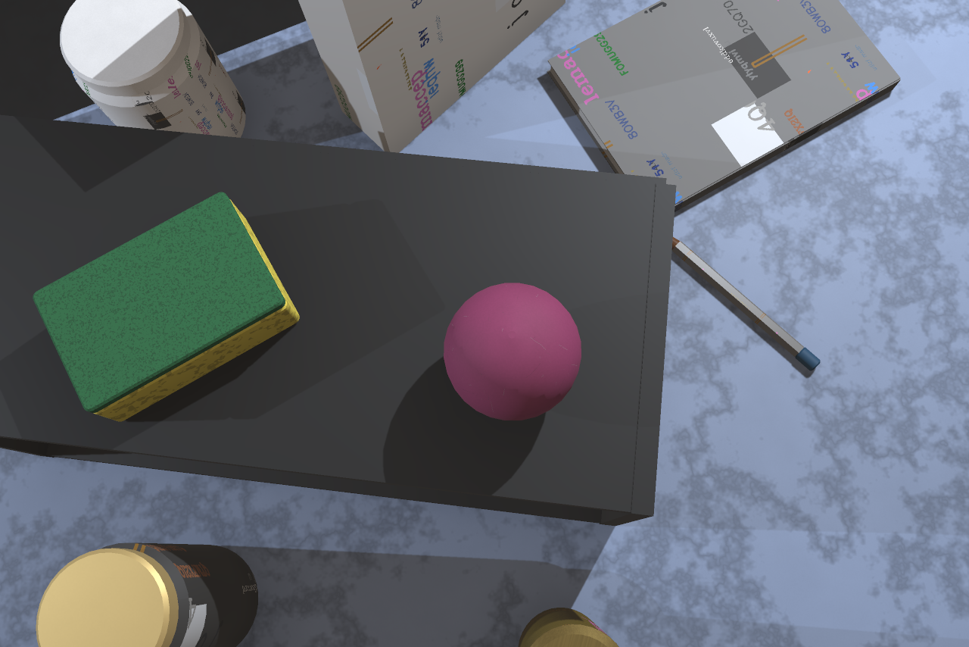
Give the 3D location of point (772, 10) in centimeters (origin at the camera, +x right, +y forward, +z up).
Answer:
(20.7, 61.1, 22.4)

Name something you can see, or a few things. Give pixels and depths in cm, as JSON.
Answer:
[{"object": "book", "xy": [718, 85], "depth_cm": 59.7}, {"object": "ball", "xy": [512, 351], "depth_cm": 34.9}]

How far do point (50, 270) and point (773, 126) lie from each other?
0.460 m

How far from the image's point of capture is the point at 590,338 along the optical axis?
0.411 m

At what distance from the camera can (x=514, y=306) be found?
0.356 metres

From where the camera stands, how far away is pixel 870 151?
597 millimetres

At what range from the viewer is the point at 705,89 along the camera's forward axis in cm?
59.7

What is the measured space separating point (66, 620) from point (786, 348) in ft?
1.446

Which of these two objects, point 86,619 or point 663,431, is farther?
point 663,431

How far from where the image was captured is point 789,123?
1.929ft

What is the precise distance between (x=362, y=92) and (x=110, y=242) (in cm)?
18.5

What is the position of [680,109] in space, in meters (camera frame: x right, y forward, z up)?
(0.137, 0.594, 0.149)

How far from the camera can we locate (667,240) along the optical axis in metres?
0.422

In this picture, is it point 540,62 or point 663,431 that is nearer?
point 663,431

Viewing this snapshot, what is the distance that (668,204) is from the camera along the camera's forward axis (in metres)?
0.427

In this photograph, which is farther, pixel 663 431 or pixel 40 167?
pixel 663 431

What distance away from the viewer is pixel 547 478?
0.395 meters

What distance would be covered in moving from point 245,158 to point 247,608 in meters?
0.264
